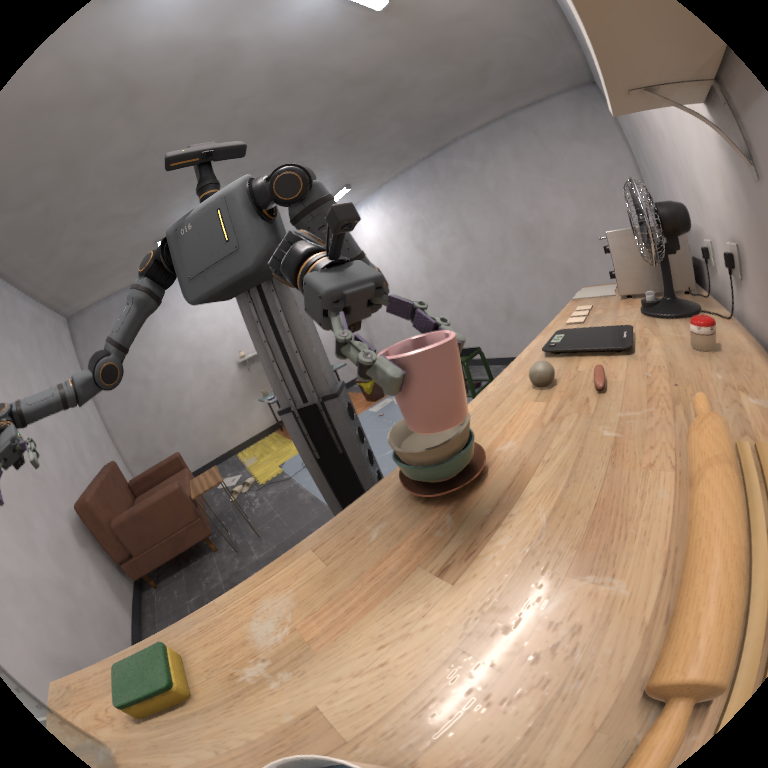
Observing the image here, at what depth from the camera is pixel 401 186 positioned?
9.672ft

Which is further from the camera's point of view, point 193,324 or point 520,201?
point 193,324

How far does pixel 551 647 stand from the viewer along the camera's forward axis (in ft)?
0.38

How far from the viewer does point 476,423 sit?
0.45 meters

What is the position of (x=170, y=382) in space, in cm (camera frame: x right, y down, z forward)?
(-257.1, -1.8, 285.1)

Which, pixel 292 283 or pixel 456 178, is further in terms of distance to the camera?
pixel 456 178

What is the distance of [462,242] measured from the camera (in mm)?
2808

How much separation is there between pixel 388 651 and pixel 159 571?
2.50 meters

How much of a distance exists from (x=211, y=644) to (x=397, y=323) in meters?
4.14

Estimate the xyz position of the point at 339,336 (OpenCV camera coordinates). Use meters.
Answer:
(-0.037, -0.040, 0.240)

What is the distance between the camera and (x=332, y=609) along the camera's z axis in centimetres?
21.2

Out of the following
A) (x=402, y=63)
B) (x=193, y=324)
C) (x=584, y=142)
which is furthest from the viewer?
(x=193, y=324)

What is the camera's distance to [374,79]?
1.09 m

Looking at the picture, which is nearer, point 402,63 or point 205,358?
point 402,63

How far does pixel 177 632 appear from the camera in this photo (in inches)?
7.35

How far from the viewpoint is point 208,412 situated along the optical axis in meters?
3.17

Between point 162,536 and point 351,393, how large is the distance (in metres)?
3.10

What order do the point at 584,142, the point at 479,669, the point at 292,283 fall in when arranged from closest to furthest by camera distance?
the point at 479,669, the point at 292,283, the point at 584,142

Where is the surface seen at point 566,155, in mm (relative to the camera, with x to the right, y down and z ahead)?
(1558, -1950, 1585)

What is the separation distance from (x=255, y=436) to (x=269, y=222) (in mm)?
3509

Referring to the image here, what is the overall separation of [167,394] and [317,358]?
10.437 feet

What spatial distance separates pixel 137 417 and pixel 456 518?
3787mm

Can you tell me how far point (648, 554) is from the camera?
136mm
